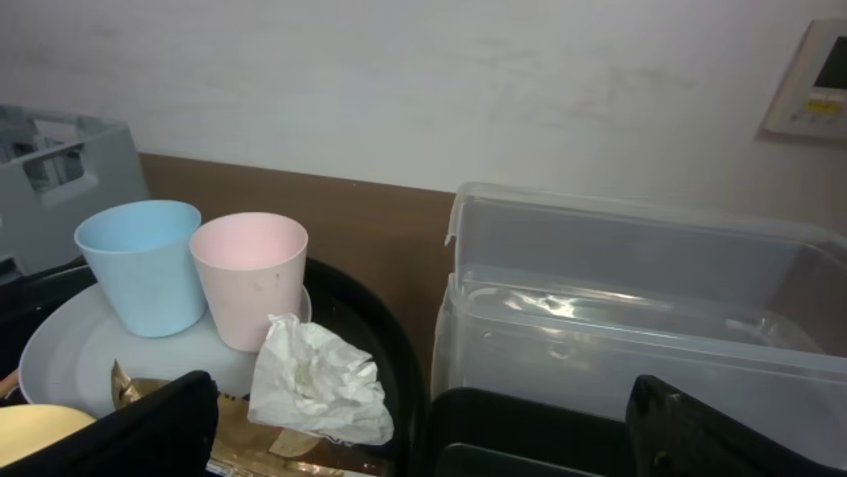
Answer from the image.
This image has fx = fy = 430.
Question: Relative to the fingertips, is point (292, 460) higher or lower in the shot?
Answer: lower

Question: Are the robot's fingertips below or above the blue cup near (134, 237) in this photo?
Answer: below

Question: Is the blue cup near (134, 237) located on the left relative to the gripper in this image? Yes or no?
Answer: yes

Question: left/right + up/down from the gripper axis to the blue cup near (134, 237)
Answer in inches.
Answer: left 8.5 inches, down 2.5 inches

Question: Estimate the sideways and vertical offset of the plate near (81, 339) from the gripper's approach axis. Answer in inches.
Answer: left 9.8 inches, down 5.0 inches

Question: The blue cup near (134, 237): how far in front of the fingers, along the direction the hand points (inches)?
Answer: around 8.6 inches

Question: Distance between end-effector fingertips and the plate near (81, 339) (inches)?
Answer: around 13.1 inches

